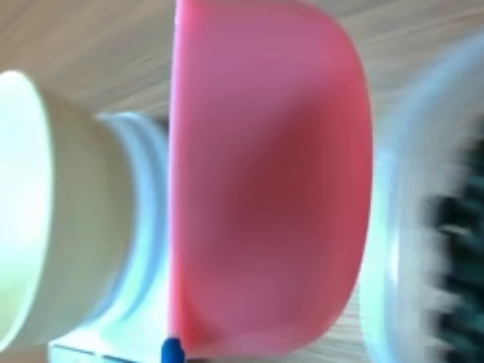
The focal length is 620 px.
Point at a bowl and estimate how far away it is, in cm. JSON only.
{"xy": [10, 210], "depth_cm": 44.5}
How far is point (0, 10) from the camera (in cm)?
67.9
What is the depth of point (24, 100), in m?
0.38
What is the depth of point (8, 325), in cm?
40.7
